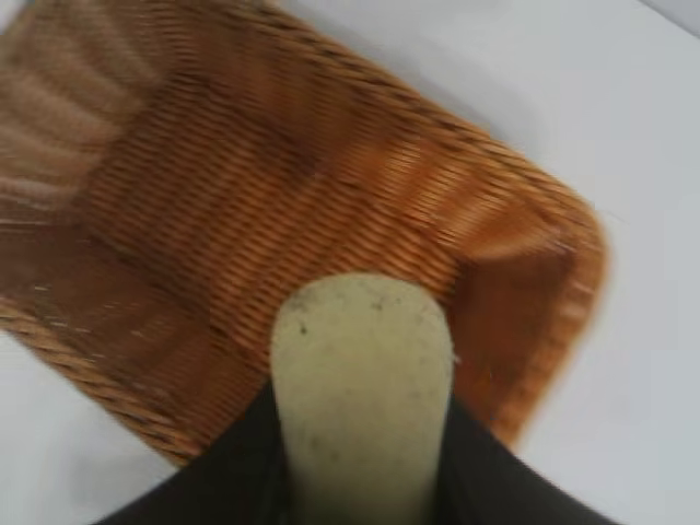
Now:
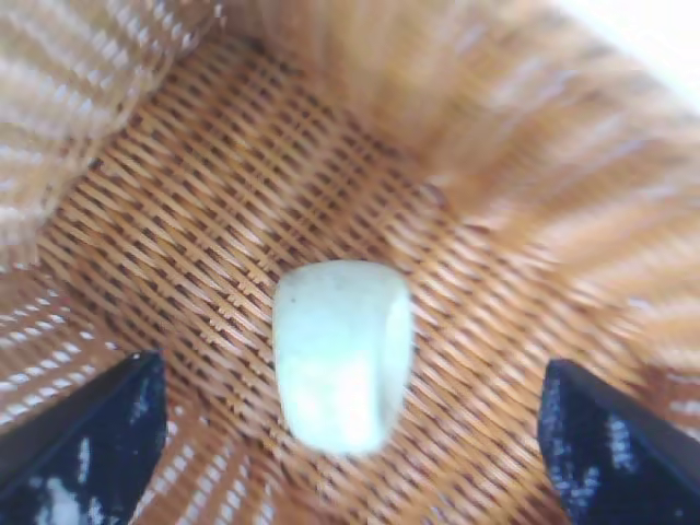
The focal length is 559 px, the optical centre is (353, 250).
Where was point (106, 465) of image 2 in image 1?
on the gripper
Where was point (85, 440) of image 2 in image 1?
on the gripper
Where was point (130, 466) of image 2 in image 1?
on the gripper
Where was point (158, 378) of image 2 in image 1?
on the gripper
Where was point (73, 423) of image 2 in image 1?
on the gripper
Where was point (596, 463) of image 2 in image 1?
on the gripper
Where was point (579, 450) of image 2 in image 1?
on the gripper
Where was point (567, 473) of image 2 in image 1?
on the gripper
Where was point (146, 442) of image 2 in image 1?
on the gripper
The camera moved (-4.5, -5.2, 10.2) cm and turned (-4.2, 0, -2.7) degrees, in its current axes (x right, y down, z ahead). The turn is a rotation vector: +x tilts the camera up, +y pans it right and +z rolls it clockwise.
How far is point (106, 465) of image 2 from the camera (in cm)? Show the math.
In image 1: it moves with the camera, so can't triangulate
Estimated depth ≈ 9.4 cm
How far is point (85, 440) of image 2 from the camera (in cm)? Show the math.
In image 1: it moves with the camera, so can't triangulate
Estimated depth ≈ 8.7 cm
